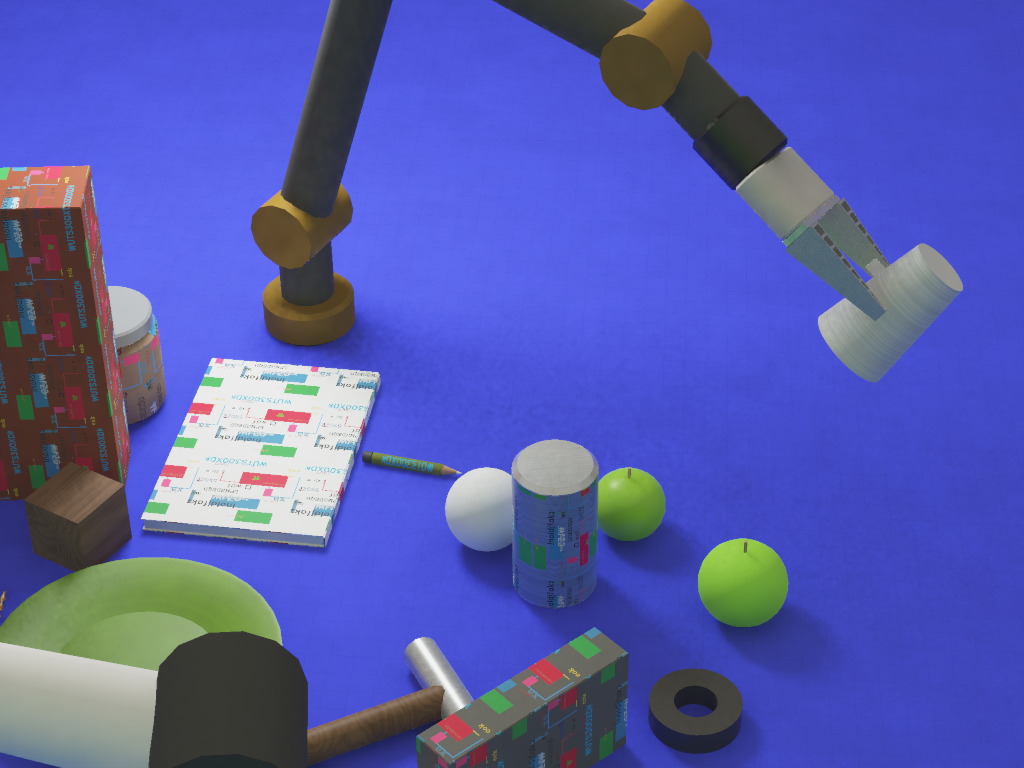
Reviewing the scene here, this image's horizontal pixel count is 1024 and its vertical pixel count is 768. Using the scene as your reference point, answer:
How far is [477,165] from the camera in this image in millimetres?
2246

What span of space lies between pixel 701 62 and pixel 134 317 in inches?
20.99

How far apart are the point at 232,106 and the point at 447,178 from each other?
0.905ft

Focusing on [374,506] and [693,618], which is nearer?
[693,618]

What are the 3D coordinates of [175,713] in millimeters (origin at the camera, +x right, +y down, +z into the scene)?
(-155, 152, 1015)

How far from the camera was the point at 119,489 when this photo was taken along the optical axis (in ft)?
5.742

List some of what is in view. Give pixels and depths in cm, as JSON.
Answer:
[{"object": "ball", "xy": [481, 509], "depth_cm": 172.8}, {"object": "pen", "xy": [407, 464], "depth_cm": 184.7}]

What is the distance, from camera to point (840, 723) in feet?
5.300

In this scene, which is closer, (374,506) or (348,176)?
(374,506)

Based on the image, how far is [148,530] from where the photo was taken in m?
1.794

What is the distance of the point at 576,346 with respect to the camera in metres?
1.994

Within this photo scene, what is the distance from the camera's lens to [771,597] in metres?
1.664

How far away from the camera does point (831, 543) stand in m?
1.775

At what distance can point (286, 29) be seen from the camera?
2.484 metres

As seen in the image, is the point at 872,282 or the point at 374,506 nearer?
the point at 872,282

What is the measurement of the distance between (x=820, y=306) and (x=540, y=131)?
0.411 metres

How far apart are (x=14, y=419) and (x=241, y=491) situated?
0.192m

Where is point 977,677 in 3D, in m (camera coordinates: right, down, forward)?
(0.349, 0.220, 1.652)
